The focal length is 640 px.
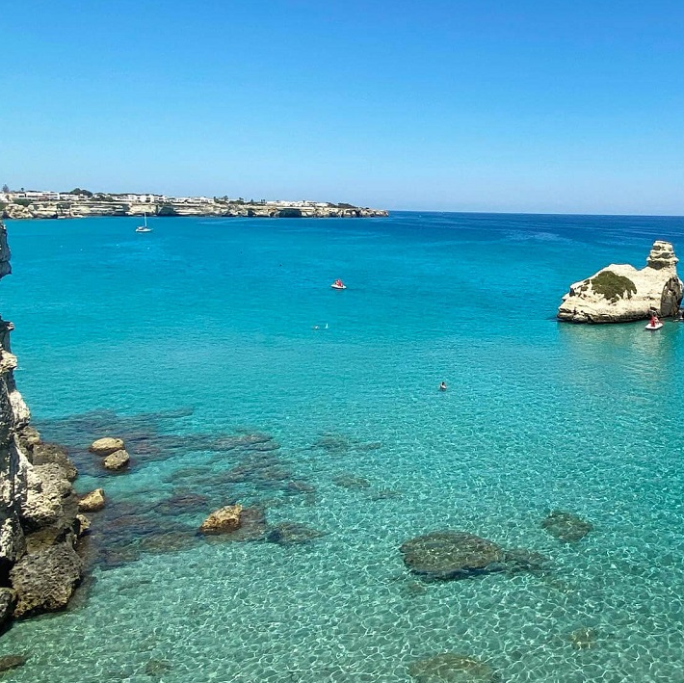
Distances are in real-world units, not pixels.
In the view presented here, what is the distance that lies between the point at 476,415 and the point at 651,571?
13907 mm

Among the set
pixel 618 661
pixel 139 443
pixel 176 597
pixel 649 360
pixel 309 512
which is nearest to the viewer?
pixel 618 661

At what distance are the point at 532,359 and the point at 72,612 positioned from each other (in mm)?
33075

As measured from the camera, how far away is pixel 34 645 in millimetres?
15230

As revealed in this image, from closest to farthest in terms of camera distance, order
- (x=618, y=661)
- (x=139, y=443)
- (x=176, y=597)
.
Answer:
1. (x=618, y=661)
2. (x=176, y=597)
3. (x=139, y=443)

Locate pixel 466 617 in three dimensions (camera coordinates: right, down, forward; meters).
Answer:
(3.19, 7.06, 15.89)

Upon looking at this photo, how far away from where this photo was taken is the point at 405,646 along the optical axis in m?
14.9

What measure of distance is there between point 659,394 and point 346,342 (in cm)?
2243

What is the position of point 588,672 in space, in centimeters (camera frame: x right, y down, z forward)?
(554, 746, 1384)

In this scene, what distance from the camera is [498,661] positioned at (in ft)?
46.9

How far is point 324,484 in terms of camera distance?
77.7 feet

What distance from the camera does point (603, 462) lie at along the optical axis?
25025 mm

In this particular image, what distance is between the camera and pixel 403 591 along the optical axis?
17.1m

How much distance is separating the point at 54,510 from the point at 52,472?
221cm

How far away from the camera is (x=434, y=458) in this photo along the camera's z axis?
84.6 ft

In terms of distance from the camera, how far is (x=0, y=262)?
19.8 meters

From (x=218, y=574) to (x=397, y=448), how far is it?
426 inches

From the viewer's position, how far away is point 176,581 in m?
17.8

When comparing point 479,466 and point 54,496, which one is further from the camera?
point 479,466

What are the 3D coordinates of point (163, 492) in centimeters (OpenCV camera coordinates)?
(-646, 553, 2326)

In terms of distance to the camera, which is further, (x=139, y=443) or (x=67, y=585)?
(x=139, y=443)

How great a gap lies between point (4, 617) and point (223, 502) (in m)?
7.86

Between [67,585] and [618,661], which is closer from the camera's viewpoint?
[618,661]
